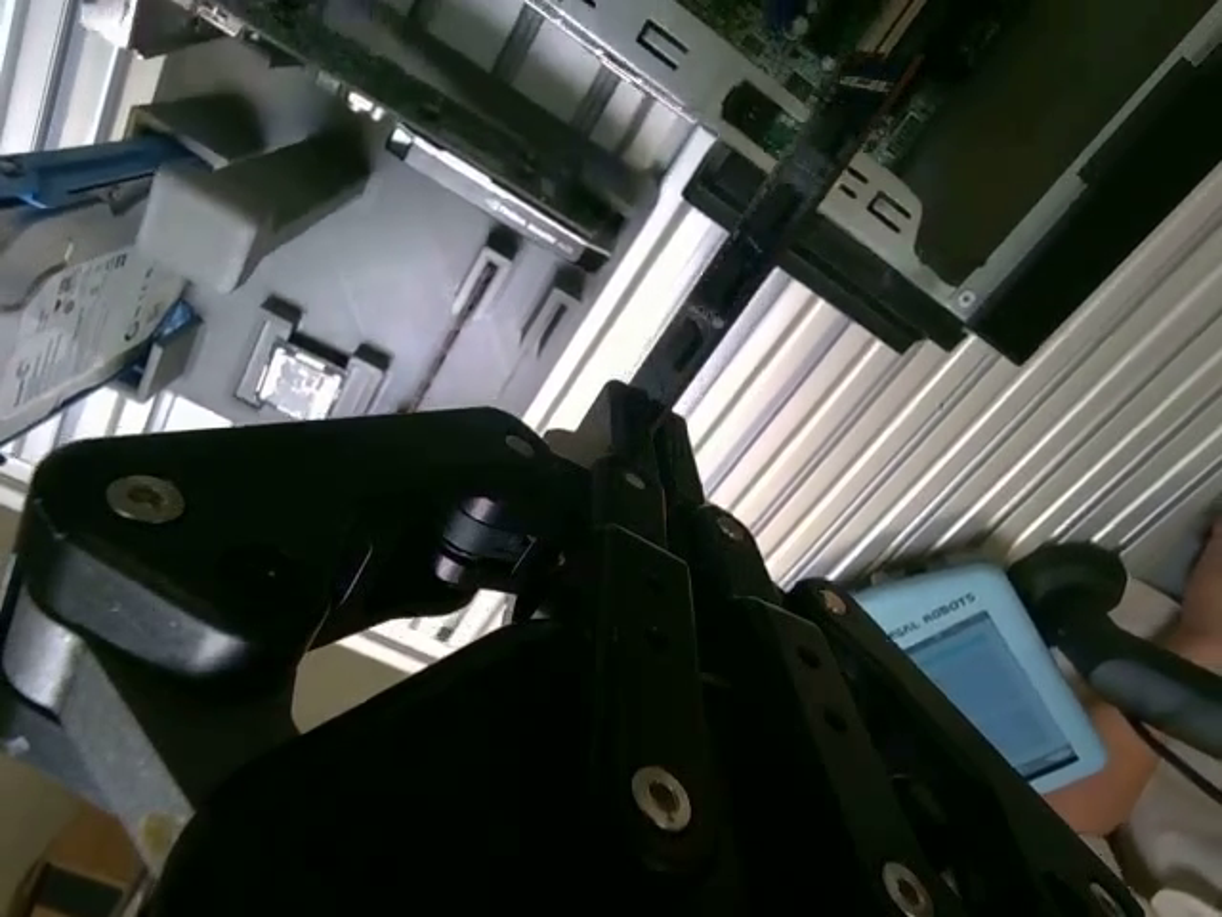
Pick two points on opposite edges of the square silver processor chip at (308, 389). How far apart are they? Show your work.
Physical size: about 3.5 cm
Endpoints: (266, 368), (334, 402)
Size in pixels = sqrt((334 - 266)^2 + (402 - 368)^2) = 76 px
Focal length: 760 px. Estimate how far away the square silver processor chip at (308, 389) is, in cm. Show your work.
Depth = focal length * physical size / size in pixels = 760 * 3.5 / 76 = 35.0 cm
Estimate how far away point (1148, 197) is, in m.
0.189
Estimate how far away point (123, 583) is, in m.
0.063
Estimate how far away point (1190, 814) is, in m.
0.606
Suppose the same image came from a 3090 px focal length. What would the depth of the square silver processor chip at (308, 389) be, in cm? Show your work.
Depth = focal length * physical size / size in pixels = 3090 * 3.5 / 76 = 142.3 cm
